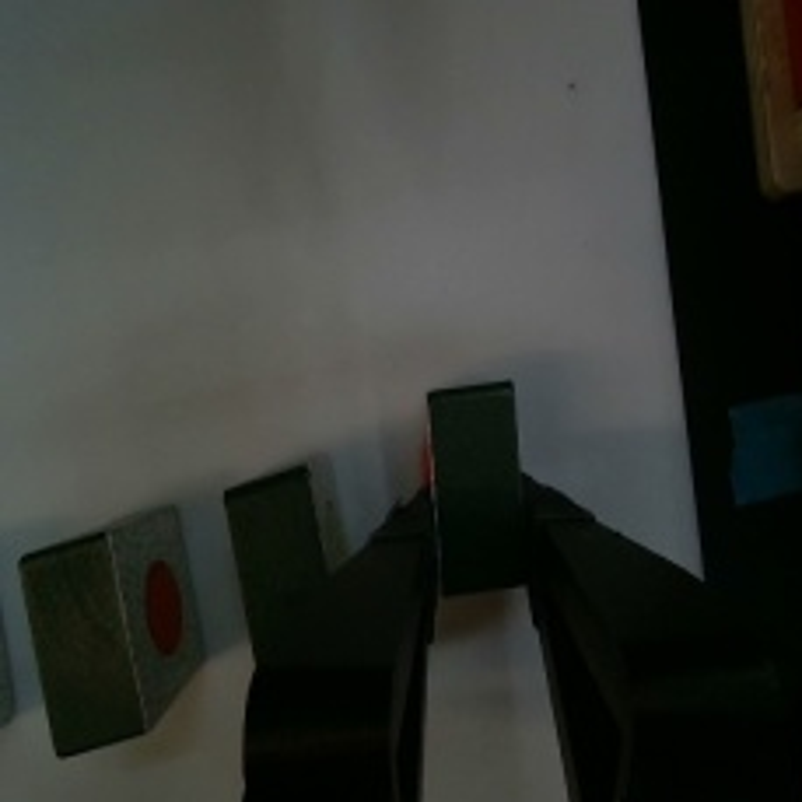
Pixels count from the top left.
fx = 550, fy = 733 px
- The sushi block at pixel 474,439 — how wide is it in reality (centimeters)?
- 2.0 cm
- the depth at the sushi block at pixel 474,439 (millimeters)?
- 122 mm
